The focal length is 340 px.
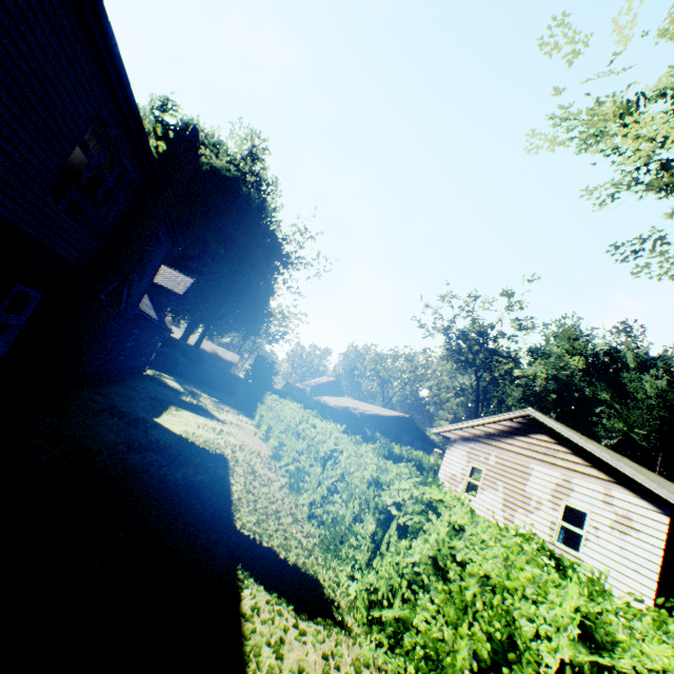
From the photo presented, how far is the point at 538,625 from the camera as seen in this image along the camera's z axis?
327 centimetres

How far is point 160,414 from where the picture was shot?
532 inches

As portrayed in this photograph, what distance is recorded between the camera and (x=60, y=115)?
5.82m

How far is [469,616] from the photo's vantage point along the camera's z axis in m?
4.01

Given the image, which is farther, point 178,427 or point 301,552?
point 178,427

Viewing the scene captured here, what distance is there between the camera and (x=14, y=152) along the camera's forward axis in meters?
5.30

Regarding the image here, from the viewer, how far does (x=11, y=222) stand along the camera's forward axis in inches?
233

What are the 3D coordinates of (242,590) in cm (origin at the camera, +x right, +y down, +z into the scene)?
(-140, 377, 502)

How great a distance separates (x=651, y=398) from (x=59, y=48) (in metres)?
76.2

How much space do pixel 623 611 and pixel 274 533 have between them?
5835 millimetres

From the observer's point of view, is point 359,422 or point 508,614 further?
point 359,422

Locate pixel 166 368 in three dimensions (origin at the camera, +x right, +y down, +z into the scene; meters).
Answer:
(-16.70, 3.05, 33.09)

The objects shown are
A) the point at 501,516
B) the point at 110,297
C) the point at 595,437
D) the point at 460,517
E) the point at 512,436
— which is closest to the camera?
the point at 460,517

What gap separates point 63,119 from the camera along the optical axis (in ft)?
19.5

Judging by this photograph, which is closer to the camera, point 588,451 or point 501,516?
point 588,451

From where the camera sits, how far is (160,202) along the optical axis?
1012 centimetres

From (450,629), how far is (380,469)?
3.42 metres

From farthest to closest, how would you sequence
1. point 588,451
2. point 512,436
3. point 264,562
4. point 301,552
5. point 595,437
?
point 595,437 → point 512,436 → point 588,451 → point 301,552 → point 264,562

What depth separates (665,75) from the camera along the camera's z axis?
4480mm

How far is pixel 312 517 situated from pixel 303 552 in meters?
1.92

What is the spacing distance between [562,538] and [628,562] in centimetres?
1349

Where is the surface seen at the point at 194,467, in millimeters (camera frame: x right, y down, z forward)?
(-3884, 3540, 9172)

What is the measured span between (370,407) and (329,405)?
724 centimetres
